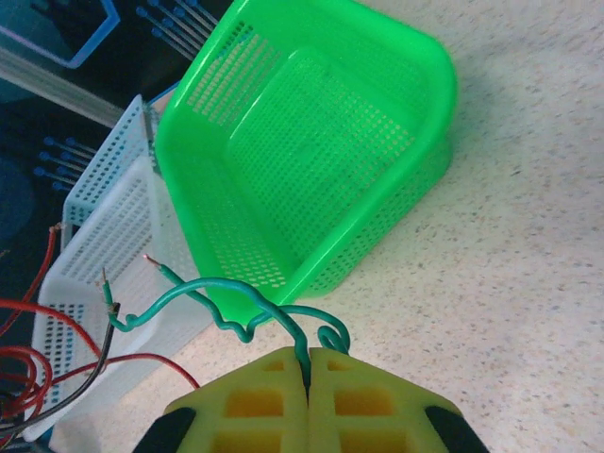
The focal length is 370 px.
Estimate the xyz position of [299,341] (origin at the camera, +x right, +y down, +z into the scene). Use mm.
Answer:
(-1, 27, 91)

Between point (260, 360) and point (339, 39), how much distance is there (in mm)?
363

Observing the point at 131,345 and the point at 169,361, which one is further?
the point at 169,361

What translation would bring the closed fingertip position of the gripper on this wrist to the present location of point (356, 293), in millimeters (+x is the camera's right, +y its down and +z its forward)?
(47, 23, 249)

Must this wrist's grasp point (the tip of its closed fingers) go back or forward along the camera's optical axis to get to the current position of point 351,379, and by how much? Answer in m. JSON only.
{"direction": "back", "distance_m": 0.020}

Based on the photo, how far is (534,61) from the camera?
11.58 inches

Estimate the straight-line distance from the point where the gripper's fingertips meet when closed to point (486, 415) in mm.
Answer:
218

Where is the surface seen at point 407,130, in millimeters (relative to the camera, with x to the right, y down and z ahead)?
(99, -95, 351)

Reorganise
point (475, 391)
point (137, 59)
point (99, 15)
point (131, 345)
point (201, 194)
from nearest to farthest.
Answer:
1. point (475, 391)
2. point (131, 345)
3. point (201, 194)
4. point (99, 15)
5. point (137, 59)

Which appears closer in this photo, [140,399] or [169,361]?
[169,361]

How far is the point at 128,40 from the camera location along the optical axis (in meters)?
0.691

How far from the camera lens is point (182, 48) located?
699 millimetres

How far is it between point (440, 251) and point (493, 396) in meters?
0.111

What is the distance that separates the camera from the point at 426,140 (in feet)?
0.745

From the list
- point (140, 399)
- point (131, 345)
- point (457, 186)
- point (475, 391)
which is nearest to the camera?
point (475, 391)

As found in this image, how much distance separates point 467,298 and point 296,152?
0.846ft

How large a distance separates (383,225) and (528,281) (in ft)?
0.364

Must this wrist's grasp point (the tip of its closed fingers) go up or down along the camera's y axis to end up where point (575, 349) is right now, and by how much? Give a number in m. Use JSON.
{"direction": "down", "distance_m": 0.040}

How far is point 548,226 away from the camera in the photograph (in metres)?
0.256

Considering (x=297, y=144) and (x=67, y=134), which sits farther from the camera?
(x=67, y=134)

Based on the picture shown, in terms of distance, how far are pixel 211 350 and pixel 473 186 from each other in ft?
1.131

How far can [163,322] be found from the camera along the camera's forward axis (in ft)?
1.195

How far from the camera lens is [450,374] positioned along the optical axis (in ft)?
0.887

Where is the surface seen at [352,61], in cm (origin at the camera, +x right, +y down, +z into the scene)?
(5.1, -17.6, 38.3)

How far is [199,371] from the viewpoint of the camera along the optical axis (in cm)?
45.5

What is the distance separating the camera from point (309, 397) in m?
0.068

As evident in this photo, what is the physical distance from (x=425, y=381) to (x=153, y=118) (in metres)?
0.576
